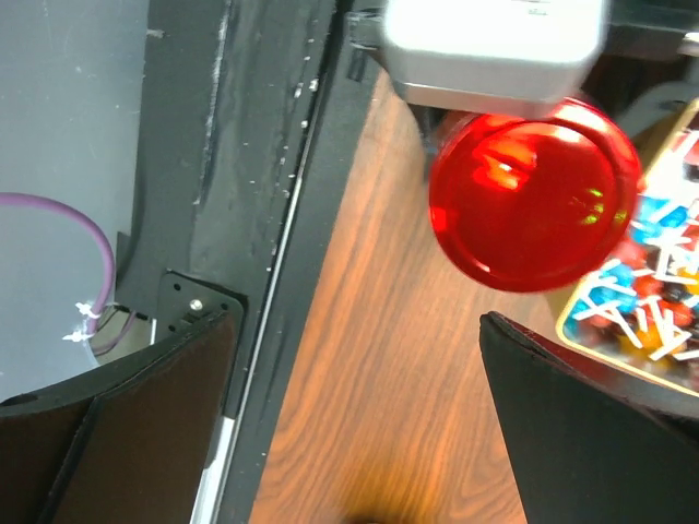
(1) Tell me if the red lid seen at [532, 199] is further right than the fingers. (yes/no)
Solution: Yes.
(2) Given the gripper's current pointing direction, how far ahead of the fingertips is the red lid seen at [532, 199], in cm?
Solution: 1.6
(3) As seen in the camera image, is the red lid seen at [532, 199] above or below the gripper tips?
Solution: Above.
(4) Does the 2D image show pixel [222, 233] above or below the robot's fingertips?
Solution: Above.
